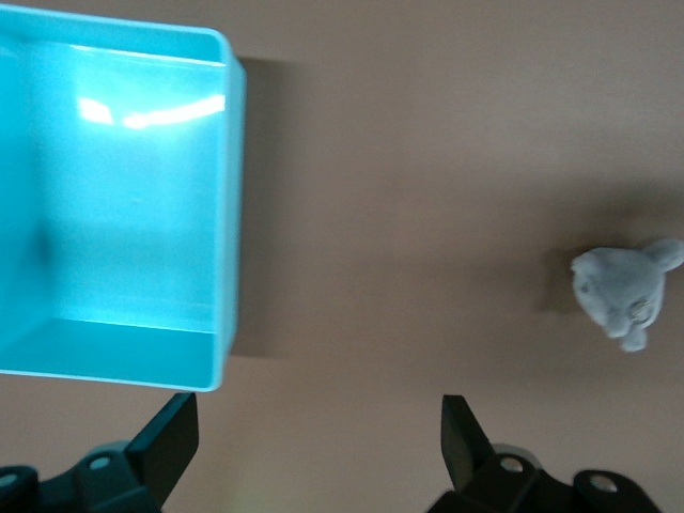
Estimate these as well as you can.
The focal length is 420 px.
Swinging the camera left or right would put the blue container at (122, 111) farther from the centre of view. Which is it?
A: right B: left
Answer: A: right
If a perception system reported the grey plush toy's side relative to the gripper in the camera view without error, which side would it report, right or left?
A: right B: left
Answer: A: right
